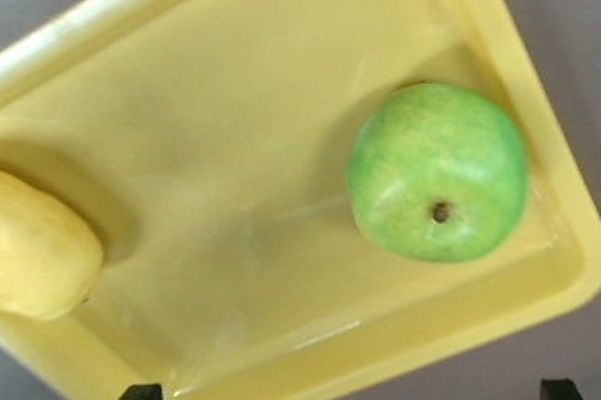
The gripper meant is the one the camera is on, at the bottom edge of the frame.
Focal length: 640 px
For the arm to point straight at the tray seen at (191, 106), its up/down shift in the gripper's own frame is 2.7 inches up.
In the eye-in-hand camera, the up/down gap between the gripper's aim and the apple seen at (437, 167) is 1.8 inches up.
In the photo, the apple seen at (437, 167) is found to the right of the gripper.
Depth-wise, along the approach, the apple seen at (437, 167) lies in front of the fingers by 3.9 inches.
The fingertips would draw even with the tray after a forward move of 6.4 inches.
